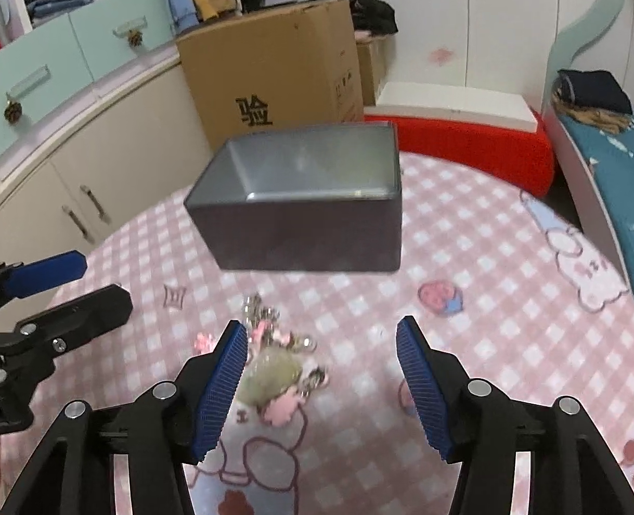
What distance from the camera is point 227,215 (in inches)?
7.97

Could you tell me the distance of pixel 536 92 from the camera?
105.5cm

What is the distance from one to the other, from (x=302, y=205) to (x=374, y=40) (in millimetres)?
1157

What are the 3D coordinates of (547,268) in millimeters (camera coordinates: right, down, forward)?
(174, 9, 197)

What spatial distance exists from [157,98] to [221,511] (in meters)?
0.965

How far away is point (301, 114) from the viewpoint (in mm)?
818

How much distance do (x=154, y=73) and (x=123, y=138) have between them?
222mm

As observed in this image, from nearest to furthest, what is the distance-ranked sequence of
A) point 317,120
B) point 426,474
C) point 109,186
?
point 426,474, point 109,186, point 317,120

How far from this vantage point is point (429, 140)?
43.77 inches

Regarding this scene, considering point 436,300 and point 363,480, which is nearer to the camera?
point 363,480

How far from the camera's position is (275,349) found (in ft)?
0.625

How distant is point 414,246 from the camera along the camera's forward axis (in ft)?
0.772

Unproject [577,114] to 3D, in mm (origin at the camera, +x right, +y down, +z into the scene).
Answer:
(980, -530, 822)

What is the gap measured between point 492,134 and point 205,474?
1.240m

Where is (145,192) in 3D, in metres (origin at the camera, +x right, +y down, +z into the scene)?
(-0.493, -0.185, 0.821)

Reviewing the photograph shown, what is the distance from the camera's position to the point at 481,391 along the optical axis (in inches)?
2.79

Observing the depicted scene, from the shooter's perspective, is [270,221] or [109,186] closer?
[270,221]

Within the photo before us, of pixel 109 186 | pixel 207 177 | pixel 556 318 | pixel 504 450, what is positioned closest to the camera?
pixel 504 450

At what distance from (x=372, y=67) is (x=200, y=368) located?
3.919 ft

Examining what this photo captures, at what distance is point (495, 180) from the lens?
26.8 centimetres

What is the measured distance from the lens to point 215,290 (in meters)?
0.240

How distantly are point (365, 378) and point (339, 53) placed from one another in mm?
879

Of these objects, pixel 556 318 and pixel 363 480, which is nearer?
pixel 363 480
